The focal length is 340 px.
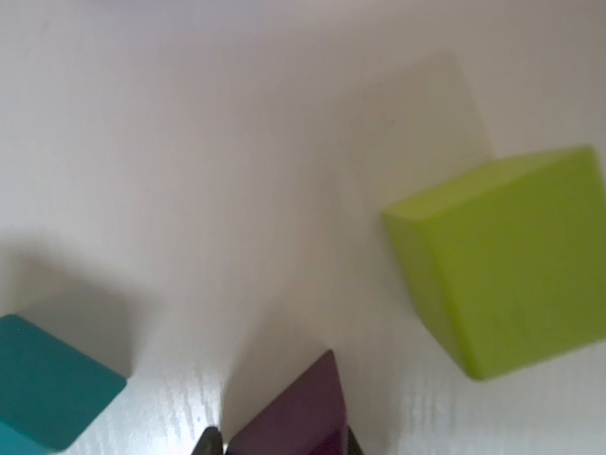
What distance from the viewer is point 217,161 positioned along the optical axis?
9.0 centimetres

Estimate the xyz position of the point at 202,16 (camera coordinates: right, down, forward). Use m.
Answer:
(-0.025, -0.049, 0.087)

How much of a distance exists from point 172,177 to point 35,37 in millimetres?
48

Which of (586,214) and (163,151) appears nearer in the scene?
(586,214)

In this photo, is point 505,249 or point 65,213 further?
point 65,213

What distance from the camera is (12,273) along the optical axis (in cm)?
9.0

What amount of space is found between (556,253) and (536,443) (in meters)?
0.062

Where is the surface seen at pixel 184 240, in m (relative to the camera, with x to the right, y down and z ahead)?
(-0.033, 0.003, 0.091)

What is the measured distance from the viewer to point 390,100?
0.090 metres

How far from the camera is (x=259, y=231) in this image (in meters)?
0.092

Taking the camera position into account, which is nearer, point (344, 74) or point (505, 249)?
point (505, 249)

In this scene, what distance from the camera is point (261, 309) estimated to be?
9.4 centimetres

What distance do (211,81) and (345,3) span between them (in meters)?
0.037

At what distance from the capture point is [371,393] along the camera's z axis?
96mm

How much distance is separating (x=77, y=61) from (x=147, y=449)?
0.341 ft

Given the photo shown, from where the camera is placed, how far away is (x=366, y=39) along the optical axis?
0.089 meters

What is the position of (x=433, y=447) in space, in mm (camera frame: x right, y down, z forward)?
(36, 58, 97)

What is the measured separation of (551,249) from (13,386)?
11.7 centimetres

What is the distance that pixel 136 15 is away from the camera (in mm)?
86

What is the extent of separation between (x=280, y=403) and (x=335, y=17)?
9.3 centimetres

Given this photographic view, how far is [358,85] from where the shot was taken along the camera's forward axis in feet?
0.294
